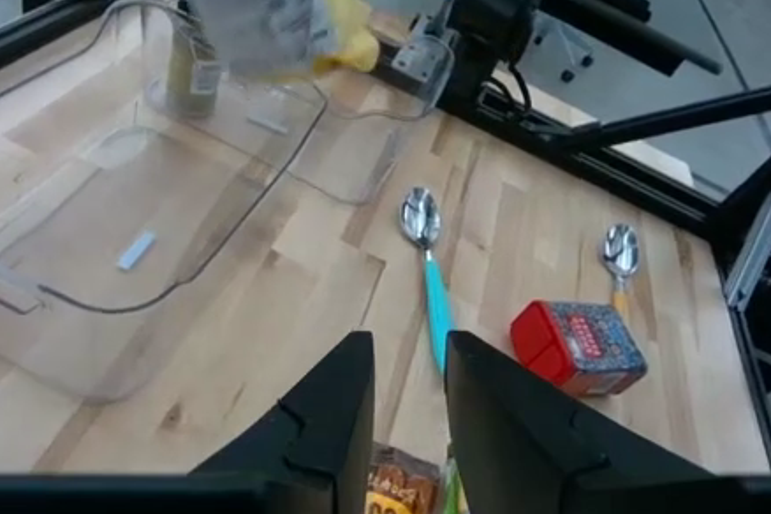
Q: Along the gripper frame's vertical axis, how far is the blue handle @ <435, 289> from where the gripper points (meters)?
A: The TCP, moving up or down in gripper coordinates to center on the blue handle @ <435, 289>, needs to go 0.129 m down.
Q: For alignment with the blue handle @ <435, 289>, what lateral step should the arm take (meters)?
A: 0.049 m to the right to line up with the blue handle @ <435, 289>.
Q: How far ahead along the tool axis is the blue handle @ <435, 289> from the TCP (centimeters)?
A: About 32.6 cm.
